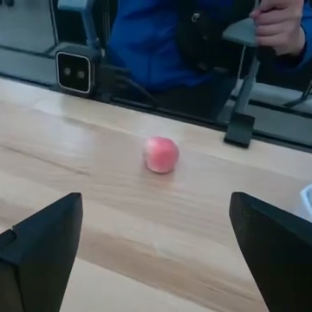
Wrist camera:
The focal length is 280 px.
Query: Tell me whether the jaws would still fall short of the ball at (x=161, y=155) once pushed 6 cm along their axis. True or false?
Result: True
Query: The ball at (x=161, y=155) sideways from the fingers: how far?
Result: Right 1.3 cm
